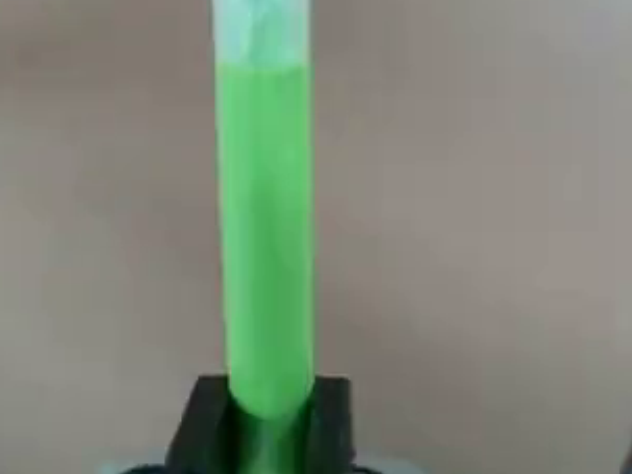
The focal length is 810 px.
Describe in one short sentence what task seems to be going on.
The gripper seems to be holding or picking up a long green cylindrical object.
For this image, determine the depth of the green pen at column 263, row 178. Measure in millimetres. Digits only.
123
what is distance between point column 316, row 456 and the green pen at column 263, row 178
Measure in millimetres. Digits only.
42
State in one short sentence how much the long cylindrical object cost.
I can't tell the object's price from the photo.
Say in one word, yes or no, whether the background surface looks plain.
Yes
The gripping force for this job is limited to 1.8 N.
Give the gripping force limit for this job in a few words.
1.8 N
